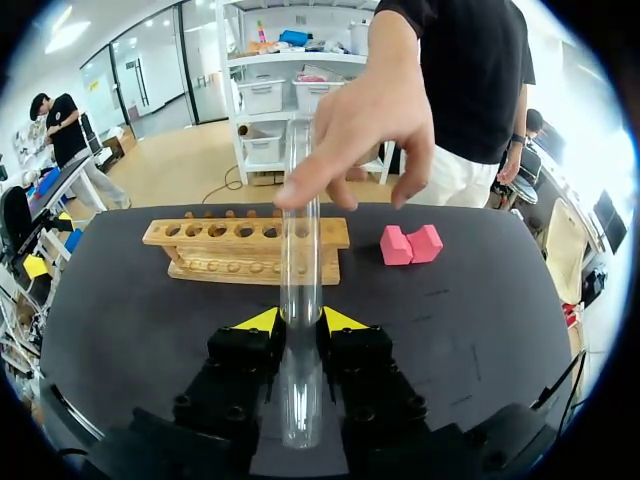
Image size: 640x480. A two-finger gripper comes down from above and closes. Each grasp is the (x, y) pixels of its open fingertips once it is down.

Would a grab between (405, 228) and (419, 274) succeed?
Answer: Yes

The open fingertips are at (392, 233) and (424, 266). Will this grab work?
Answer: Yes

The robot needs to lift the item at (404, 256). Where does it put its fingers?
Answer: [[403, 230], [419, 269]]

